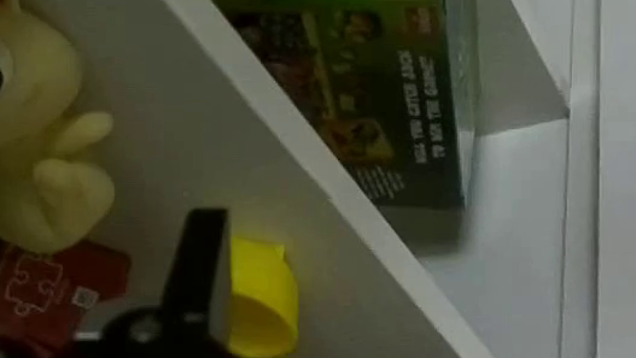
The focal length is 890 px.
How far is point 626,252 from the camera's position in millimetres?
542

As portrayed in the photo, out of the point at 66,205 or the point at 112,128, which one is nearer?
the point at 66,205

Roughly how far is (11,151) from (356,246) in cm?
14.5

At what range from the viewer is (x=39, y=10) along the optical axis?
0.295 meters

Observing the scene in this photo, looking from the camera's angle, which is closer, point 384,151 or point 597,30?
point 384,151

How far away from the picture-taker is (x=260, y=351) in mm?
397

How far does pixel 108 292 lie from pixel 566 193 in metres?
0.344

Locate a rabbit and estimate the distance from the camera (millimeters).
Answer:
(5, 75), 280 millimeters

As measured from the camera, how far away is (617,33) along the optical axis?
0.666m

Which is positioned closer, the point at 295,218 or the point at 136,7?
the point at 136,7

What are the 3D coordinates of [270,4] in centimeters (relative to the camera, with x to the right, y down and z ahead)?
(-2.6, -9.7, 48.5)

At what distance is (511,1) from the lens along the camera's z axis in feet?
1.980

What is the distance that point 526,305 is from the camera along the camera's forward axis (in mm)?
593

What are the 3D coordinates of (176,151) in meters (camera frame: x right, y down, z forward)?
(-0.055, -0.011, 0.346)

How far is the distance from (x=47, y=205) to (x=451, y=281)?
39.0cm

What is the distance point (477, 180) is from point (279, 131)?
38.4 centimetres

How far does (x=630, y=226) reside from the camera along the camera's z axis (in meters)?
0.552

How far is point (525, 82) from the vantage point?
0.658 meters

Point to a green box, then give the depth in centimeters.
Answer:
(372, 64), 50.4 centimeters
